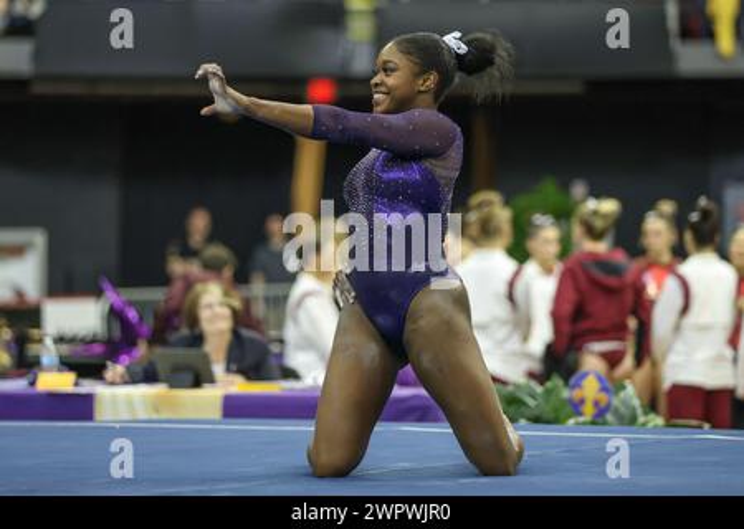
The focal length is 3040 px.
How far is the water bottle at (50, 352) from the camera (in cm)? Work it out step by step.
Edges: (50, 335), (50, 370)
True size ≈ 15.8 cm
Size in pixels = 370 - 335 = 35 px
Depth = focal length × true size / size in pixels = 3040 × 15.8 / 35 = 1372.3 cm
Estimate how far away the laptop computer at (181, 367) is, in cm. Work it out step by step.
Edges: (153, 367), (211, 367)
True size ≈ 24.7 cm
Size in pixels = 211 - 153 = 58 px
Depth = focal length × true size / size in pixels = 3040 × 24.7 / 58 = 1294.6 cm
